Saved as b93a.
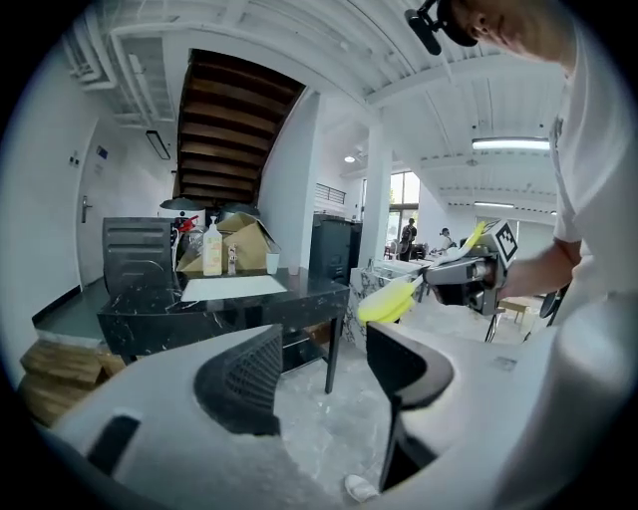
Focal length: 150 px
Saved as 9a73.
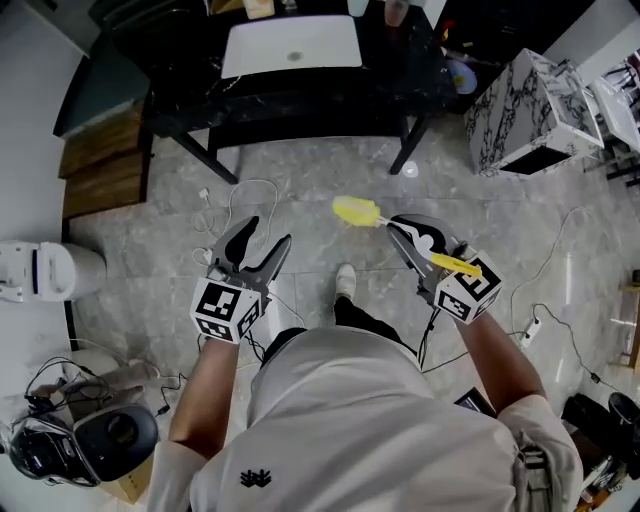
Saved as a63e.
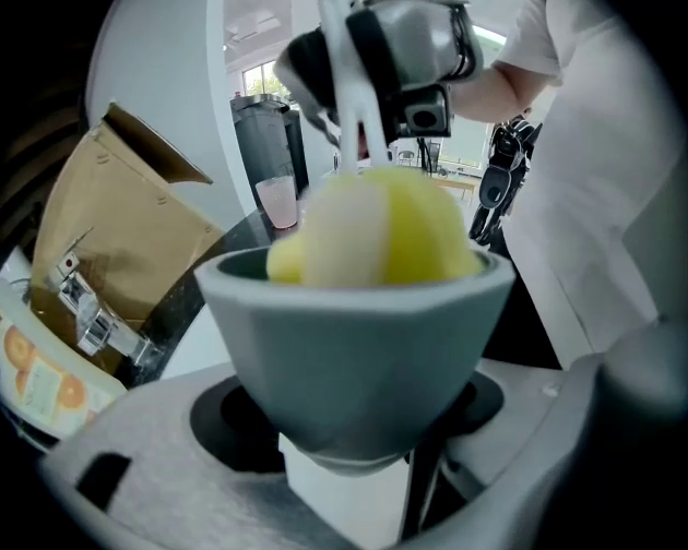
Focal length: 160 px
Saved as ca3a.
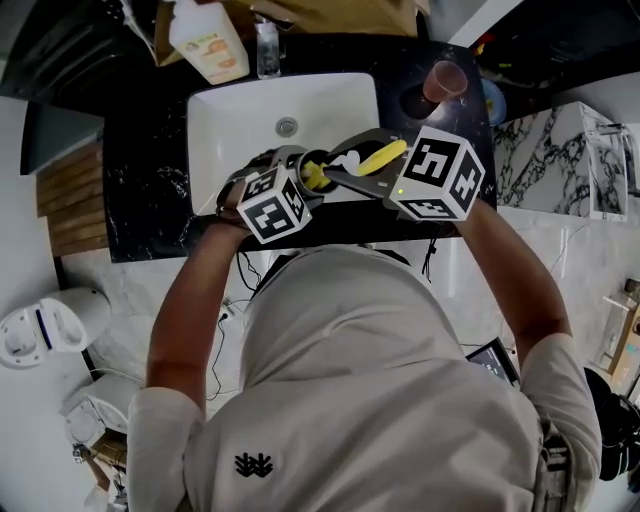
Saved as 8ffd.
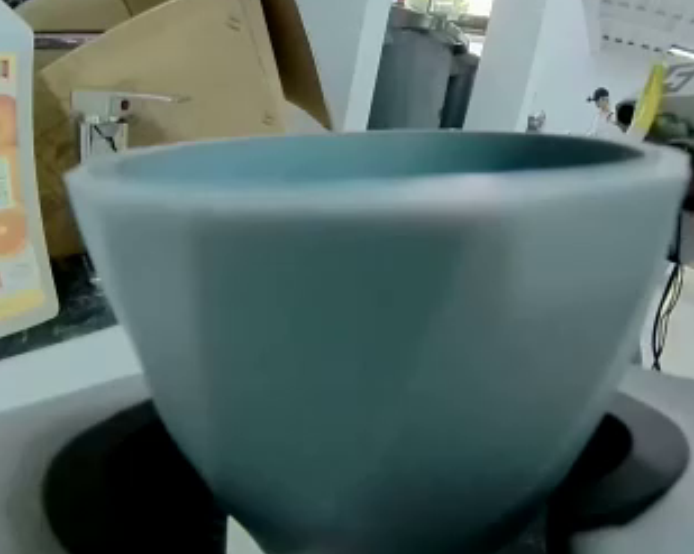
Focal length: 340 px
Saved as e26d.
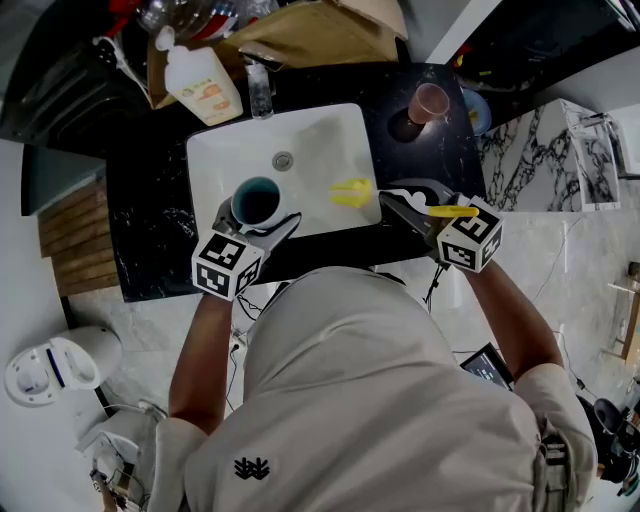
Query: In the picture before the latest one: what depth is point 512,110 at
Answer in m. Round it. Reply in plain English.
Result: The picture puts point 512,110 at a depth of 1.2 meters.
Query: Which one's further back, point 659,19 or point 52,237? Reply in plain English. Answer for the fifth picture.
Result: Depth comparison of point 659,19 and point 52,237: the farther is point 659,19.
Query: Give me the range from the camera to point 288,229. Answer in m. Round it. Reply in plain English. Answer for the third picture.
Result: The camera is separated from point 288,229 by 0.3 meters.
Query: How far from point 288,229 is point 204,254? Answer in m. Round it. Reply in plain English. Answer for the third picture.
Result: The segment joining point 204,254 and point 288,229 has a length of 0.2 meters.
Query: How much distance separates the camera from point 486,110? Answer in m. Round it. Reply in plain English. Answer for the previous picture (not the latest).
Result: Measured from the camera, point 486,110 is 1.3 meters away.
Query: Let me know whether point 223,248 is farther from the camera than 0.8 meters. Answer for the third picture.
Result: No.
